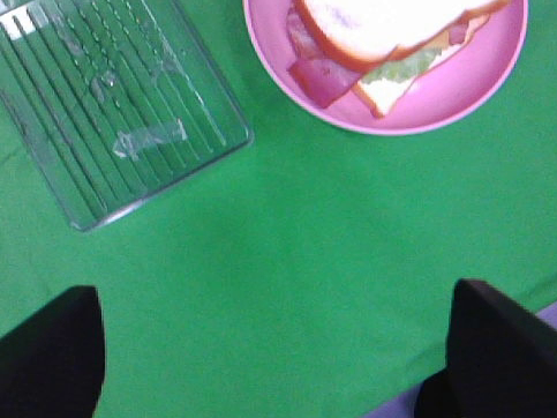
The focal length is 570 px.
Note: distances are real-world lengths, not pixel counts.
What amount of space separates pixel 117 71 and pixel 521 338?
15.00 inches

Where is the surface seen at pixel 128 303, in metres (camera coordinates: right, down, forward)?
(-0.106, 0.066, 0.410)

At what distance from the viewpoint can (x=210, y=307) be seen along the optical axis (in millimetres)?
414

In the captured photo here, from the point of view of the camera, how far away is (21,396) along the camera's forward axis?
3.38 inches

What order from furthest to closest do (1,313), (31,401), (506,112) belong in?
(506,112), (1,313), (31,401)

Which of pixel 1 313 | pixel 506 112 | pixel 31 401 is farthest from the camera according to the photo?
pixel 506 112

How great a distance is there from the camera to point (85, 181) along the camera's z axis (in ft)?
1.347

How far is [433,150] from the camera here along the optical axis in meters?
0.434

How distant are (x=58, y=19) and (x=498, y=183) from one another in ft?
1.160

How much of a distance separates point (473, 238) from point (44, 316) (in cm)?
38.1

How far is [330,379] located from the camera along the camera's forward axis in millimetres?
418

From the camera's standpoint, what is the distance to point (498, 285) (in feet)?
1.421

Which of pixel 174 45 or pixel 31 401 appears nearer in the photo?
pixel 31 401

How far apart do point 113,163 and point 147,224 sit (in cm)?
5.1

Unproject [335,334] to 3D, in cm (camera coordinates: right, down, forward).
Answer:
(4.1, 9.0, 42.1)

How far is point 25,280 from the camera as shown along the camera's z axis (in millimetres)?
405

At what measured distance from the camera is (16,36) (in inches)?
16.27

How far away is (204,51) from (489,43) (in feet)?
0.712

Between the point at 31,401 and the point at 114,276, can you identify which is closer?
the point at 31,401

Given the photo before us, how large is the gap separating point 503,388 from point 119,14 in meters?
0.398

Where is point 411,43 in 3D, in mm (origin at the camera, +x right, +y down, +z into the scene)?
(89, -111, 377)

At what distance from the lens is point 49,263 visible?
1.334 ft
